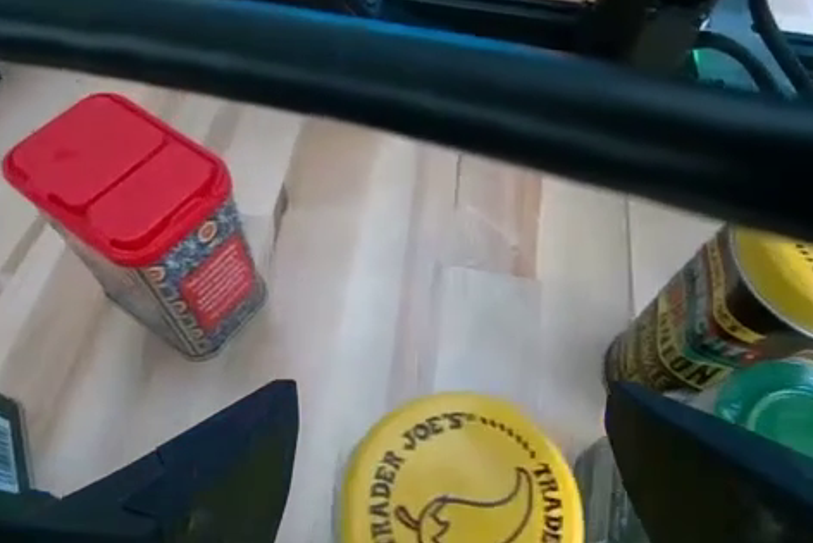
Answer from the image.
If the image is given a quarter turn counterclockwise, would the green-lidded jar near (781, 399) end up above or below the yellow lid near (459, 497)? above
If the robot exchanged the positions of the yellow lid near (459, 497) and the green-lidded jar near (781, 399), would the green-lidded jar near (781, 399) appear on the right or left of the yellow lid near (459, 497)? left
